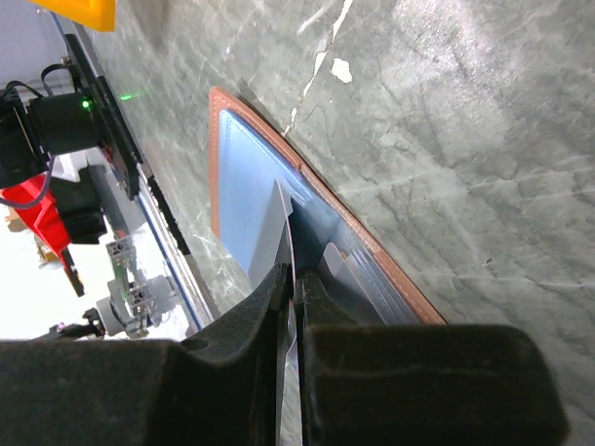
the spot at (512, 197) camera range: 8.2 centimeters
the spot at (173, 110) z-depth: 25.1 centimeters
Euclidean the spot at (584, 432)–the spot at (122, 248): 88.3 centimeters
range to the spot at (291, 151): 14.6 centimeters
